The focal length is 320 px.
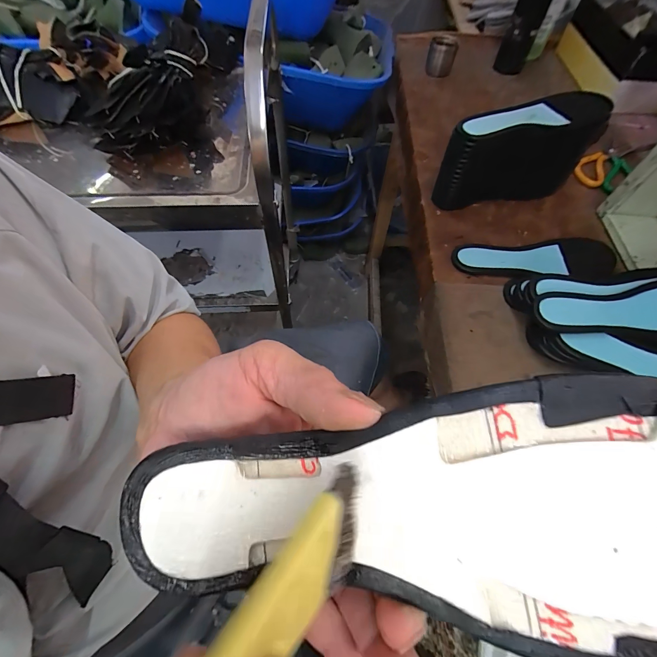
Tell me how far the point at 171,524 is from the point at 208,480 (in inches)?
0.90

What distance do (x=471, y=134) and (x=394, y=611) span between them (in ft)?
1.719

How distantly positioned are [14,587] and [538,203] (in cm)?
73.0

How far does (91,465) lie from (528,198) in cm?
69.2

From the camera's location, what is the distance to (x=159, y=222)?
517 millimetres

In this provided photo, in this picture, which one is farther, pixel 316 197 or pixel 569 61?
pixel 316 197

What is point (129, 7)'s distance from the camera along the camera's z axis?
2.898 feet

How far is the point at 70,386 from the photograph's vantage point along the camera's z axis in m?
0.204

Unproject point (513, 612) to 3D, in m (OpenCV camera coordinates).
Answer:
(0.054, 0.083, 0.096)

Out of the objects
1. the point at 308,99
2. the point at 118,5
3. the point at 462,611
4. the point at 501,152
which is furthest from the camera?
the point at 118,5

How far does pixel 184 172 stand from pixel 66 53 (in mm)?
335

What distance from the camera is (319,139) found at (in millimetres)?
945

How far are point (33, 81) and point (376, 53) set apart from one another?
0.797m

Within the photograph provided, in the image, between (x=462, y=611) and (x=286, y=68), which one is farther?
(x=286, y=68)

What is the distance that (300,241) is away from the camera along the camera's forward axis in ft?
4.219

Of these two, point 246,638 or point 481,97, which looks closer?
point 246,638

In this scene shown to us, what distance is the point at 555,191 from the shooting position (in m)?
0.544

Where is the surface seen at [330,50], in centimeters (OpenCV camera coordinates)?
(0.6, -68.1, 77.8)

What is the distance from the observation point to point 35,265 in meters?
0.198

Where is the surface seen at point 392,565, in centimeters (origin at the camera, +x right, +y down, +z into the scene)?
(2.1, 7.8, 10.6)

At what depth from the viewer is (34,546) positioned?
0.598 feet

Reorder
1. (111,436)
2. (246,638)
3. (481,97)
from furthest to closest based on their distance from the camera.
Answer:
(481,97), (111,436), (246,638)

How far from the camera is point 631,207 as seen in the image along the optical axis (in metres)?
0.503
